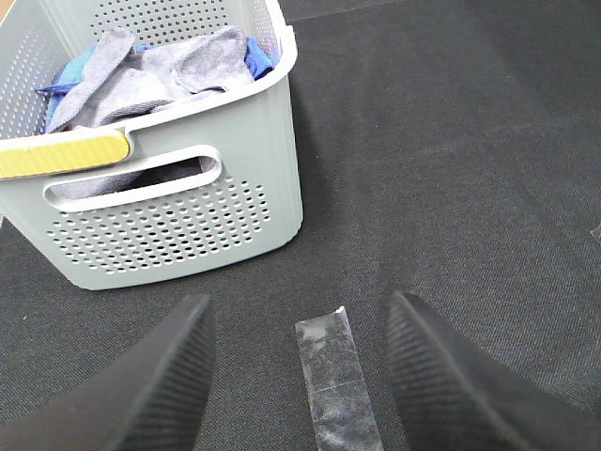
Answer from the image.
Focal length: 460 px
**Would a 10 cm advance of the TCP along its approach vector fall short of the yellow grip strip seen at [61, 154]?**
Yes.

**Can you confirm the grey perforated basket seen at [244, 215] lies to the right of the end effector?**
No.

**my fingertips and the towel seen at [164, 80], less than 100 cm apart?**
Yes.

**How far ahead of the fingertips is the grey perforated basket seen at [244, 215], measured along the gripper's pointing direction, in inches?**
Around 10.1 in.

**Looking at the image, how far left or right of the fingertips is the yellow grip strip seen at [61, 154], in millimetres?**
Left 139 mm.

